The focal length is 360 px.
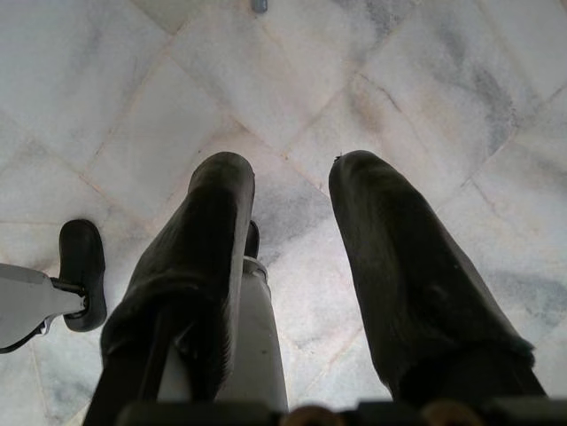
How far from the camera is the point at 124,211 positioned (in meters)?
0.61

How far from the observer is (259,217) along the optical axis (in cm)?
62.3

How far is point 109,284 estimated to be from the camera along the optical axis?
0.62 m

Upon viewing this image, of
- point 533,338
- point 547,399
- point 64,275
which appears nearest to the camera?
point 547,399

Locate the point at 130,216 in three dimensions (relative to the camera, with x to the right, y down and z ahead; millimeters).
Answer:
(-260, 11, 611)

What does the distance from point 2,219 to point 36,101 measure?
0.684 feet

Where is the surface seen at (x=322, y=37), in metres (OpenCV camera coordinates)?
(0.071, -0.294, 0.604)

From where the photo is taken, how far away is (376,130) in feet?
2.05

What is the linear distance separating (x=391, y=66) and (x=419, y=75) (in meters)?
0.05

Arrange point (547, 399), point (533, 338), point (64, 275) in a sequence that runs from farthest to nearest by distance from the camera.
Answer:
point (533, 338), point (64, 275), point (547, 399)

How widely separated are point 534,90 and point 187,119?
62.1cm

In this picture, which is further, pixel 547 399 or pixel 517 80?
pixel 517 80

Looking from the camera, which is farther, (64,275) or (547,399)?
(64,275)

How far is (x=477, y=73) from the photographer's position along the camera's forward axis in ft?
2.05

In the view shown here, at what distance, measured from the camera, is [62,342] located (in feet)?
2.03

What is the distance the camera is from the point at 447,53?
0.62 metres

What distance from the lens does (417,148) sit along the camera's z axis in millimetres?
632

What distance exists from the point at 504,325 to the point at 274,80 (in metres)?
0.59

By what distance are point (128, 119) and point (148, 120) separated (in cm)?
3.4

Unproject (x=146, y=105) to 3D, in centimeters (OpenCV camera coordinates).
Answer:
(-22.8, -17.7, 59.8)

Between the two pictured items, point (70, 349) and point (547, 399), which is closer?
point (547, 399)

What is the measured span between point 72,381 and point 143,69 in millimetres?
554

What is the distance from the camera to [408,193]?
0.290 feet
